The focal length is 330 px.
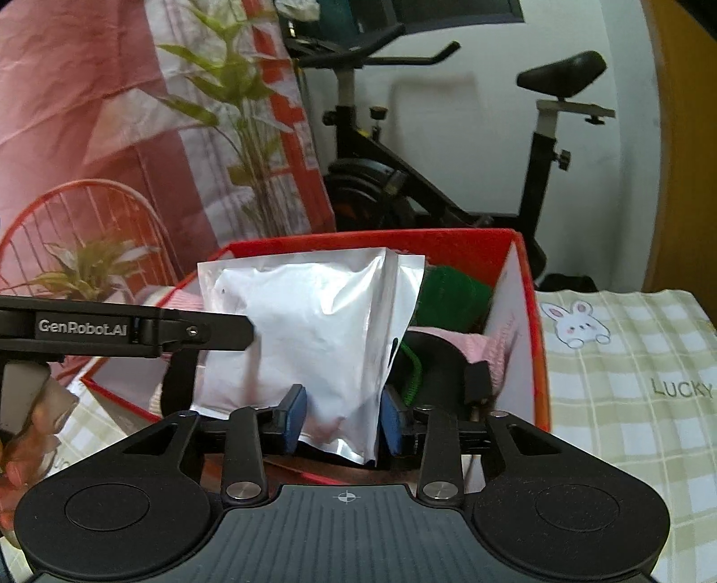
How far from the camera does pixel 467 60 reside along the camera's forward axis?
812 millimetres

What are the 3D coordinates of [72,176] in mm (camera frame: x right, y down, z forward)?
(-514, -260, 437)

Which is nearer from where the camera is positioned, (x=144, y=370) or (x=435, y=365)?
(x=435, y=365)

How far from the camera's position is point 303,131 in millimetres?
866

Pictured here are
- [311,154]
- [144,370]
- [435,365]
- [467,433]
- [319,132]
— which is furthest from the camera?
[319,132]

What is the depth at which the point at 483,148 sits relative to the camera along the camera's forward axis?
969mm

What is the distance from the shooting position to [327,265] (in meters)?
0.16

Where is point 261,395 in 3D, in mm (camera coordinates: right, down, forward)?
(-41, 41, 161)

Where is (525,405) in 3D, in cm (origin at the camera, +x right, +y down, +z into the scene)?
(8.1, 4.1, 12.9)

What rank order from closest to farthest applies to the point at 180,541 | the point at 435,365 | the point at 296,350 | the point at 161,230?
the point at 180,541
the point at 296,350
the point at 435,365
the point at 161,230

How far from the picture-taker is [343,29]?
42.69 inches

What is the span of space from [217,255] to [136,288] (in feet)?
1.28

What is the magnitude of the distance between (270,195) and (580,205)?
98.8 centimetres

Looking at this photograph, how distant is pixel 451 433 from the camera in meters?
0.08

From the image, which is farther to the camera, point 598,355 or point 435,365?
point 598,355

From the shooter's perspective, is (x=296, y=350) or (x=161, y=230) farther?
(x=161, y=230)

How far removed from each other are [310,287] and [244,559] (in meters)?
0.13

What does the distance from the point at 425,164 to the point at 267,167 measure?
0.62 metres

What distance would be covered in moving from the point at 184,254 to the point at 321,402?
674 mm

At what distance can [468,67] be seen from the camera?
2.709ft

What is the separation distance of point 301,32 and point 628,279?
1548mm

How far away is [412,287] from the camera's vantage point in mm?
163

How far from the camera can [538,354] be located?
0.14 meters
